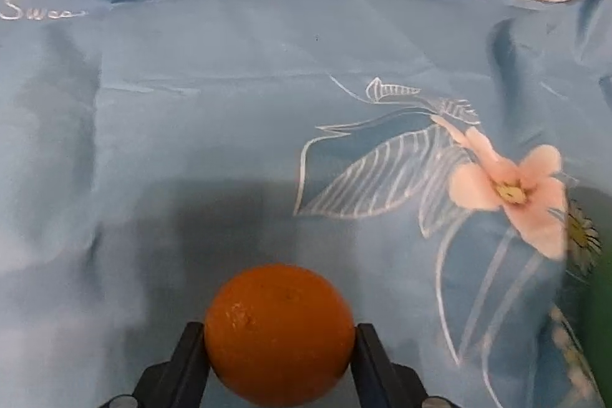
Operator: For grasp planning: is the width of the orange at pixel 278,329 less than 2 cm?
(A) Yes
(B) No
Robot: B
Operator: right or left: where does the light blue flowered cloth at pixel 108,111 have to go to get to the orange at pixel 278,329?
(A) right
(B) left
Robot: A
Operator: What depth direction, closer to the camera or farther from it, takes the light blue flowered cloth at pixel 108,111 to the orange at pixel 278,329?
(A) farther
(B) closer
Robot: B
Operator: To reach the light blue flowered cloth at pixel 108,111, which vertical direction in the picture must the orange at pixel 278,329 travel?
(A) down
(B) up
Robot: B
